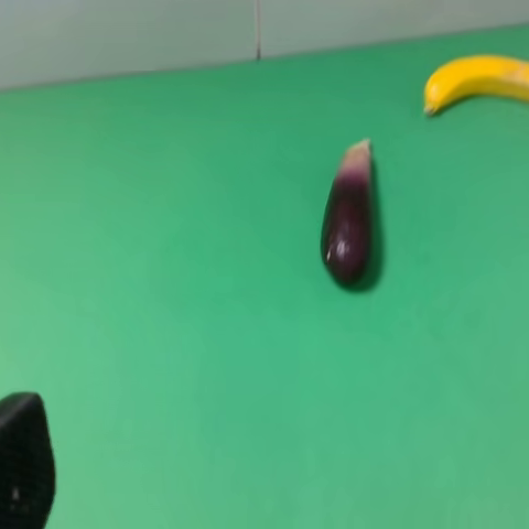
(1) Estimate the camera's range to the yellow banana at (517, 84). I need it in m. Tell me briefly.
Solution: The yellow banana at (517, 84) has a depth from the camera of 0.68 m.
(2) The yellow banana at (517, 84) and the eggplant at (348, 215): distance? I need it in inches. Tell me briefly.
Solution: The straight-line distance between the yellow banana at (517, 84) and the eggplant at (348, 215) is 10 in.
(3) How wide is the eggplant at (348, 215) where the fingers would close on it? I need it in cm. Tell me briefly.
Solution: The real width of the eggplant at (348, 215) is roughly 4 cm.
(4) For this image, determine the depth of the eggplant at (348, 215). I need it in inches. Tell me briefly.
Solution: The eggplant at (348, 215) lies at roughly 22 in from the camera.
